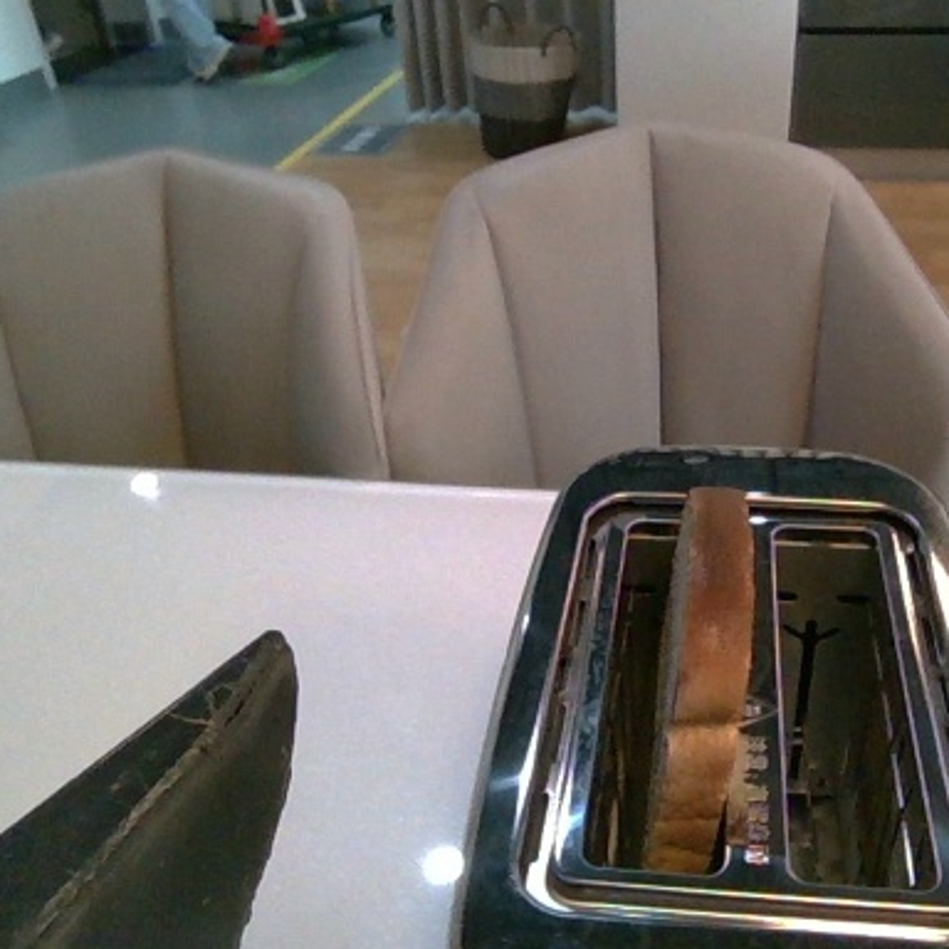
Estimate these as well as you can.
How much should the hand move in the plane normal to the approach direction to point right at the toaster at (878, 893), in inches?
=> Right: 2.2 inches, down: 5.7 inches
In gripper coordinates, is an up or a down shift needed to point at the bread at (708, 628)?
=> Down
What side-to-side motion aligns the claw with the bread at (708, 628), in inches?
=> Right: 0.6 inches
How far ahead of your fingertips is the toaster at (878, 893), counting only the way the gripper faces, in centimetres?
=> 7.9 centimetres
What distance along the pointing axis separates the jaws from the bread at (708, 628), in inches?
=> 5.1 inches
